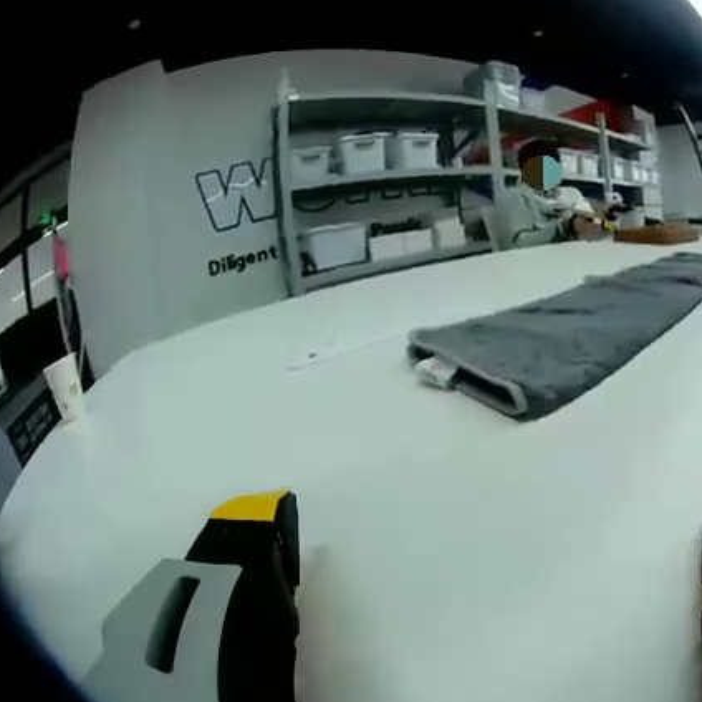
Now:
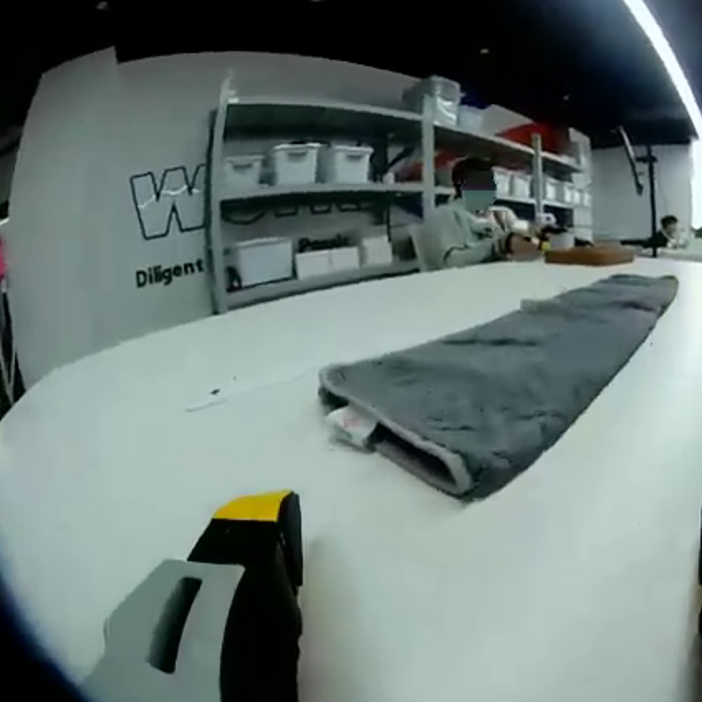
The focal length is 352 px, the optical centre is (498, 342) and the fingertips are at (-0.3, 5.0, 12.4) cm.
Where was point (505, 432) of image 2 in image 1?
[556, 372]
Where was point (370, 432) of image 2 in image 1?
[452, 375]
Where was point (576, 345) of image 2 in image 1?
[627, 313]
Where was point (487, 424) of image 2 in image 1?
[542, 367]
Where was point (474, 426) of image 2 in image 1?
[532, 369]
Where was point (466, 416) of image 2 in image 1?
[526, 362]
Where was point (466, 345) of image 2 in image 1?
[531, 313]
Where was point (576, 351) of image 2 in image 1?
[626, 318]
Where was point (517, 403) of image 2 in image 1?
[568, 353]
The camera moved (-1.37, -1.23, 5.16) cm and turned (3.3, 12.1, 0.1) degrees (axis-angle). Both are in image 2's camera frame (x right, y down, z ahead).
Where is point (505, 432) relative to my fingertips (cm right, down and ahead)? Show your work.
In image 1: (556, 372)
Lens distortion: small
Corrected for the turn = (556, 372) rotated by (-3.3, -12.1, -0.1) degrees = (481, 392)
Parallax in y = 392 - 432 = -40 px
Pixels from centre = 392 - 342 = 50 px
Depth = (focal length × move down - pixels from centre × move ahead) / parallax = (352 × (-1.23) - 50 × 5.16) / (-40) = (-432.96 - 258) / (-40) = -690.96 / (-40) = 17.3 cm
Right of the camera = (x - centre x) × depth / focal length = (505 - 498) × 17.3 / 352 = 0.3 cm
Down from the camera = (y - centre y) × depth / focal length = (432 - 342) × 17.3 / 352 = 4.4 cm
From the fingertips = (right, down, depth) - fingertips = (0.3, 4.4, 17.3) - (-0.3, 5.0, 12.4) = (0.6, -0.6, 4.9) cm
If I closed now, would that point be between the fingertips? no
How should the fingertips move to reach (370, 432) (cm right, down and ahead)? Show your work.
In image 1: (452, 375)
Lens distortion: too large to triangulate
Depth by eye ≈ 17.6 cm
Right of the camera ≈ -6.9 cm
Down from the camera ≈ 4.9 cm
From the fingertips = (right, down, depth) - fingertips = (-6.9, 4.9, 17.6) - (-0.3, 5.0, 12.4) = (-6.6, -0.1, 5.2) cm
If I closed now, would that point be between the fingertips? no
